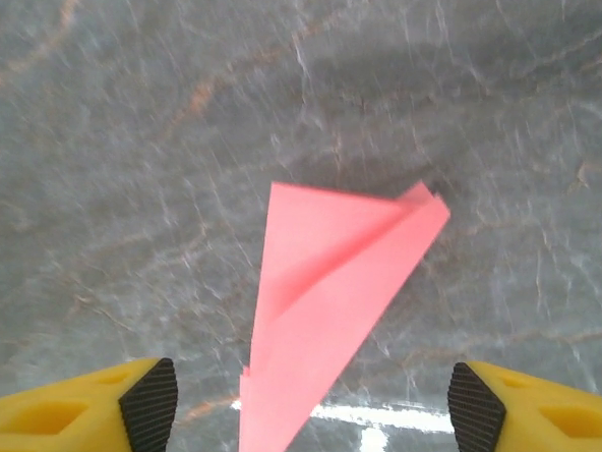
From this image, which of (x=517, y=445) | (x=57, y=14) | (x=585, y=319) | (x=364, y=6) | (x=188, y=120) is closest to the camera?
(x=517, y=445)

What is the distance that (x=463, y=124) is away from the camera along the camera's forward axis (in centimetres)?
18.1

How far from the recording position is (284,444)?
0.209m

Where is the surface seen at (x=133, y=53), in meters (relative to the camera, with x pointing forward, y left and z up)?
(0.238, 0.099, 0.103)

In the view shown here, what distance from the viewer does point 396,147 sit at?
191mm

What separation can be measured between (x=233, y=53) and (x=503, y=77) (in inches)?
5.40

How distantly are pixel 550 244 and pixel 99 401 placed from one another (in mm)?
179

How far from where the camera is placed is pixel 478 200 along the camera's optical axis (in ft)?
0.590

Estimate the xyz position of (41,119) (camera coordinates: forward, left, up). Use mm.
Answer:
(264, 170, 70)

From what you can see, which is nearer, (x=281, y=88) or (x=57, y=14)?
(x=281, y=88)

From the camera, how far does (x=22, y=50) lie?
0.266m

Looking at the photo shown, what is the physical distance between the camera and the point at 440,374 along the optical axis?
0.619 ft

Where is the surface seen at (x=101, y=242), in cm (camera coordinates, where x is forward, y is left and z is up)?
(25.2, 12.5, -1.1)

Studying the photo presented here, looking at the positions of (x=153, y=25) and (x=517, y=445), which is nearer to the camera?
(x=517, y=445)

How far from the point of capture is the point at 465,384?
84 millimetres

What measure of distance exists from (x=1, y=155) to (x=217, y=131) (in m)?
0.168

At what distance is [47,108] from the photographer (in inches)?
10.30

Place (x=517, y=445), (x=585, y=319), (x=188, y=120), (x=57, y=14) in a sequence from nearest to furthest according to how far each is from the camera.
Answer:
1. (x=517, y=445)
2. (x=585, y=319)
3. (x=188, y=120)
4. (x=57, y=14)

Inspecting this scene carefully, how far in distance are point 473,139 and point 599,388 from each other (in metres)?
0.122

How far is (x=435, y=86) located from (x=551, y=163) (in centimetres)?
6.2

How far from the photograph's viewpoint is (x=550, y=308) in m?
0.172

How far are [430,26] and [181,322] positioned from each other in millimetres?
205

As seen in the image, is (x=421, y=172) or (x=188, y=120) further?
(x=188, y=120)
